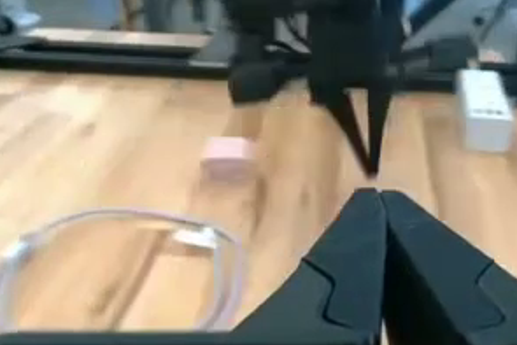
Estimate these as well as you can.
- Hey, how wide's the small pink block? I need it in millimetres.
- ~45 millimetres
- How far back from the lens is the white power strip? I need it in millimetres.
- ~643 millimetres
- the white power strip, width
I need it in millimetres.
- ~54 millimetres
